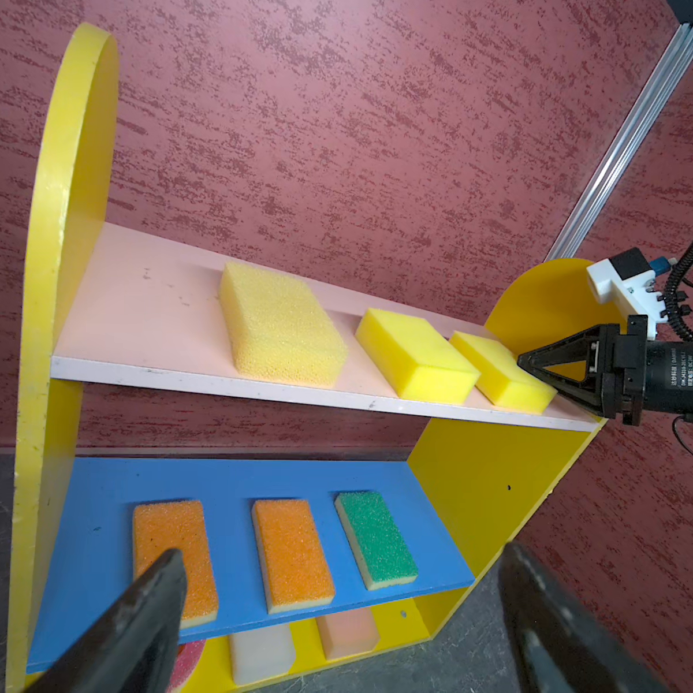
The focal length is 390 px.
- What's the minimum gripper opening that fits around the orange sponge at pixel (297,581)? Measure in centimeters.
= 7.2
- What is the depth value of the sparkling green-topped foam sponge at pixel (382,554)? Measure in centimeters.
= 48.1
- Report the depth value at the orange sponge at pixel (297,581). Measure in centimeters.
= 41.0
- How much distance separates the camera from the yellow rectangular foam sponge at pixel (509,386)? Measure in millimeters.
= 342
